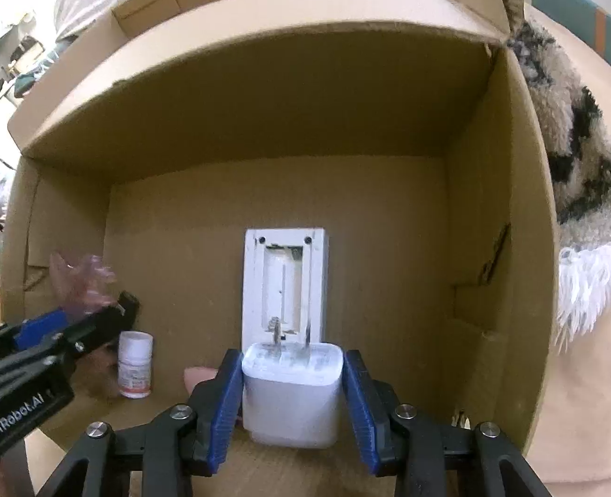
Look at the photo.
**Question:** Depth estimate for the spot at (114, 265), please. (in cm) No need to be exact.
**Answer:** 20 cm.

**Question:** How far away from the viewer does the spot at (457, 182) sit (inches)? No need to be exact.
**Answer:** 5 in.

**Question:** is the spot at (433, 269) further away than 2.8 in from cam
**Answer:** Yes.

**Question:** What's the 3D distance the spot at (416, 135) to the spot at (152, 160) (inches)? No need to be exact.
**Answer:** 7 in.

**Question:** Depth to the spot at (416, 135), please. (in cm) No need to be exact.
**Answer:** 14 cm.

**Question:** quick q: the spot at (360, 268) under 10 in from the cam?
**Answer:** Yes.

